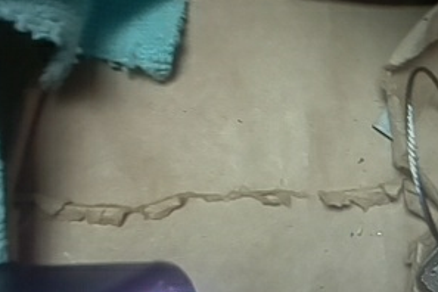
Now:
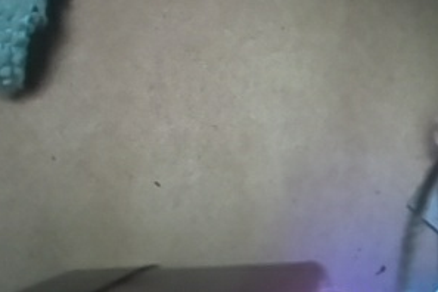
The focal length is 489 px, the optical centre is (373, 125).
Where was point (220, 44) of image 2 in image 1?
[265, 49]
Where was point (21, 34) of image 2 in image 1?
[170, 48]
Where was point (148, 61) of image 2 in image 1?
[229, 60]
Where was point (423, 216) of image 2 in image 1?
[381, 130]
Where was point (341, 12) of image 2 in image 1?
[328, 27]
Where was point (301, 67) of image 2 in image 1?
[309, 57]
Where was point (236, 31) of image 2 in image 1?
[273, 42]
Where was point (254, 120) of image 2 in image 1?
[286, 86]
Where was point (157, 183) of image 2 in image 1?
[240, 120]
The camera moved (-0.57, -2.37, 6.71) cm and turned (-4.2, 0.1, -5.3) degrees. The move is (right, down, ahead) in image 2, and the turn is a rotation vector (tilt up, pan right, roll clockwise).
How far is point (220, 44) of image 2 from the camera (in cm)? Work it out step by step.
Match in image 1: (265, 49)
Lens distortion: small
With the camera's turn undone = (265, 49) rotated by (4.2, -0.1, 5.3) degrees = (272, 2)
Disparity in x = 272 − 220 = 52 px
Pixels from centre = 272 − 373 = -101 px
Depth = (focal length × move right − pixels from centre × move ahead) / disparity = (489 × (-0.57) − (-101) × 6.71) / 52 = (-278.73 − (-677.71)) / 52 = 398.98 / 52 = 7.7 cm
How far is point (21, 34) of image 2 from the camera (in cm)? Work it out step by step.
Match in image 1: (170, 48)
Lens distortion: too large to triangulate
Estimated depth ≈ 6.3 cm
